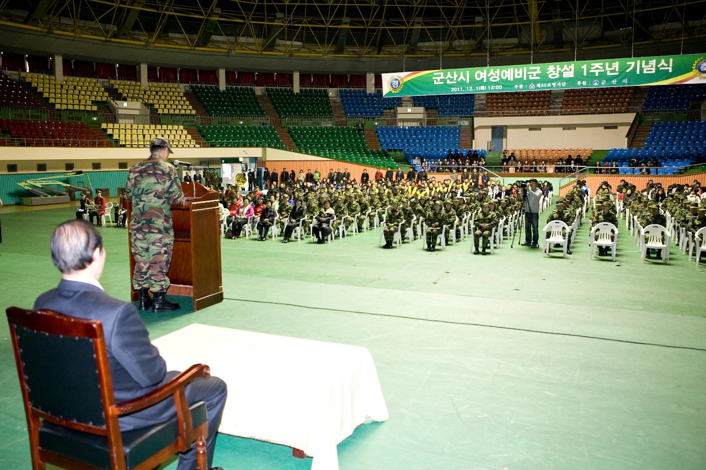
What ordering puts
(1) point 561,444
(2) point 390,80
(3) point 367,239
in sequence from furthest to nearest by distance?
1. (2) point 390,80
2. (3) point 367,239
3. (1) point 561,444

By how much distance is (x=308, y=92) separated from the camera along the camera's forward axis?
42.9 metres

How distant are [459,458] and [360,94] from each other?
42.2m

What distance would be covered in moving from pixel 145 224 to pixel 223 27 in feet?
122

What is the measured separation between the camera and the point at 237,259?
36.7 feet

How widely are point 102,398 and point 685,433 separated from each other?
369cm

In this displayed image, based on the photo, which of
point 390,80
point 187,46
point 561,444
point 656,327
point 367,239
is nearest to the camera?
point 561,444

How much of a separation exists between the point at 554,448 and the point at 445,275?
19.7 feet

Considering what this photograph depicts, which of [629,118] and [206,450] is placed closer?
[206,450]

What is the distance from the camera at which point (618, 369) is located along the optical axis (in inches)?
197

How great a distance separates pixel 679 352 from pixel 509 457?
3.01m

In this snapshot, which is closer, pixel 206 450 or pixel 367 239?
pixel 206 450

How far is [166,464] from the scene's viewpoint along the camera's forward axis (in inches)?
137

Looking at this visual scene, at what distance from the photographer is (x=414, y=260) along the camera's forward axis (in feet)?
36.9

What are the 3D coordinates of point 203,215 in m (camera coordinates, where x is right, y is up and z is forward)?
(-1.74, 0.22, 6.51)

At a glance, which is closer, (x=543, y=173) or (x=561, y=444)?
(x=561, y=444)

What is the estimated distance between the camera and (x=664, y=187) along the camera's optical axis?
26.5 m

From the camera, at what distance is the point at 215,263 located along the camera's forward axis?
6.86 meters

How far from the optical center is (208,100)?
1519 inches

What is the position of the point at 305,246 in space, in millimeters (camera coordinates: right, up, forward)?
(-1121, -262, 13344)

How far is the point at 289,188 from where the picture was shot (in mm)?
22766

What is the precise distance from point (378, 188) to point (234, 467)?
16.6m

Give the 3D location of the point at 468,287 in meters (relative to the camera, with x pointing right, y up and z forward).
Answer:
(1.77, -0.80, 8.59)
